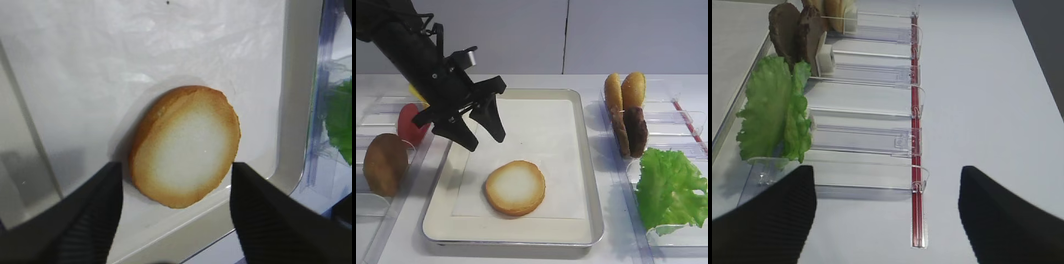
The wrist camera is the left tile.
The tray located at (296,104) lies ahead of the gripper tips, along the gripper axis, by 5.5 inches.
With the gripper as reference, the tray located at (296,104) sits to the right.
